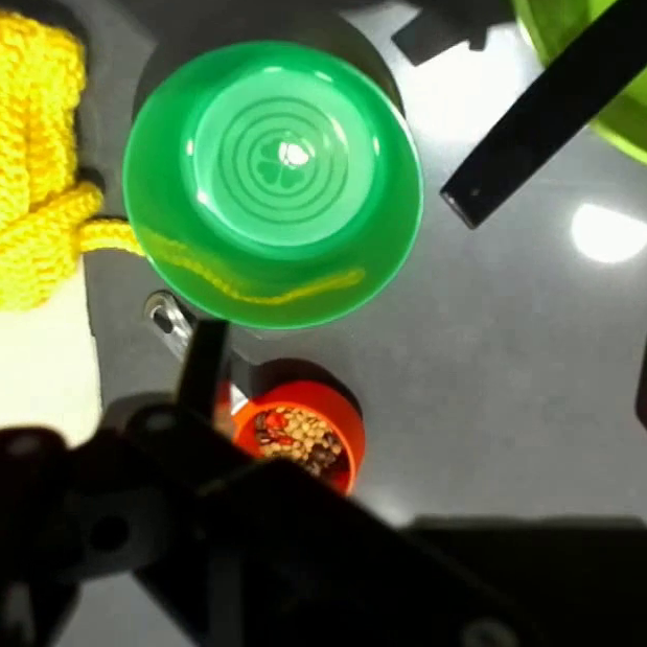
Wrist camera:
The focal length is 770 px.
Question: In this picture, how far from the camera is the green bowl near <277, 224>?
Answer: The green bowl near <277, 224> sits 14.0 inches from the camera.

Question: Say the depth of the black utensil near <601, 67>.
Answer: Looking through the camera, the black utensil near <601, 67> is about 8.9 inches away.

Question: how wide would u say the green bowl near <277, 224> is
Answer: From the image, the width of the green bowl near <277, 224> is estimated at 4.9 inches.

